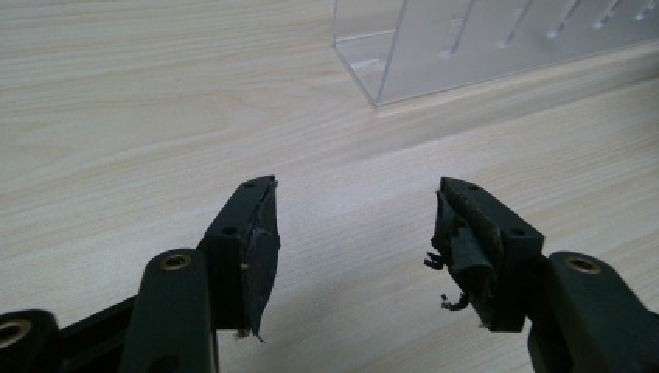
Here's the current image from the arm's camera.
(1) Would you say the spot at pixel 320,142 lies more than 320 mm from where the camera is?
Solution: nope
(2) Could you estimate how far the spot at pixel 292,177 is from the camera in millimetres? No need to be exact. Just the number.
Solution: 166
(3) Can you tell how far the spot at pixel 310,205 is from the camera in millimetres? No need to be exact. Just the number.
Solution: 159
